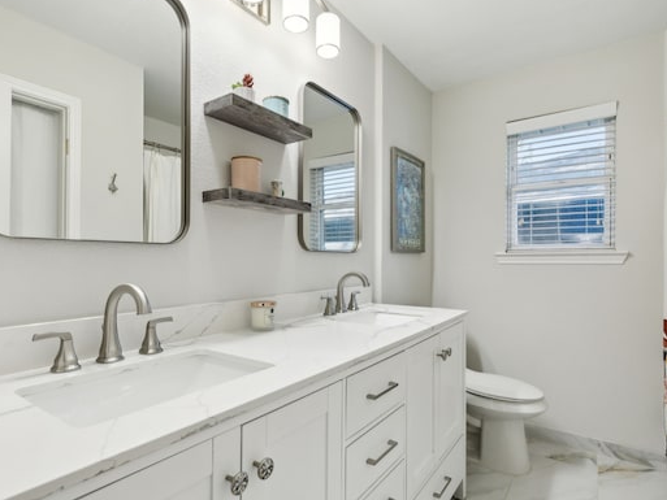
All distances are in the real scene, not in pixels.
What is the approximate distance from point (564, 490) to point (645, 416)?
71 centimetres

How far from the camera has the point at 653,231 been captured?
2188 mm

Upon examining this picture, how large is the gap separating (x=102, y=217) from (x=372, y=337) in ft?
2.87

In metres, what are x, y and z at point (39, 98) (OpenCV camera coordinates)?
(-0.71, -0.37, 0.93)

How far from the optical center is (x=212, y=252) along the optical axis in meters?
1.35

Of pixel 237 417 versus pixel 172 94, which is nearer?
pixel 237 417

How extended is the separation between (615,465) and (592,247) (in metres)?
1.22

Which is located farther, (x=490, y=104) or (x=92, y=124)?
(x=490, y=104)

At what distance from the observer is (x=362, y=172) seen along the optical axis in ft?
7.07

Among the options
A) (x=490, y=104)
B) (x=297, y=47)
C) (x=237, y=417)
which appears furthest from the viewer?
(x=490, y=104)

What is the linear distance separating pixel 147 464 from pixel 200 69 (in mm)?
1206

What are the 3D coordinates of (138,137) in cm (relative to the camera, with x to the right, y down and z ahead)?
(-57, -33, 113)

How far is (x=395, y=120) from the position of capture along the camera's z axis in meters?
2.46

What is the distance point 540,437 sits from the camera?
246cm

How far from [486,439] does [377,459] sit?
1305 millimetres

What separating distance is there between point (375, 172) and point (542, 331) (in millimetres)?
1473

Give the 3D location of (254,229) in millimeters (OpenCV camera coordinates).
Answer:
(-312, -81, 1517)

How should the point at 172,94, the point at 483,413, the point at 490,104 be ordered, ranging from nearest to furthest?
the point at 172,94 → the point at 483,413 → the point at 490,104

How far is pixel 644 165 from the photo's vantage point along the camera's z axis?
223 centimetres

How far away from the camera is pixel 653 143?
86.6 inches

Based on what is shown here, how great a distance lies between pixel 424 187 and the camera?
2.79 meters

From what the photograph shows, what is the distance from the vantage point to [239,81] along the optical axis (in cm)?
146

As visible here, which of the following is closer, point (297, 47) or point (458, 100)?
point (297, 47)
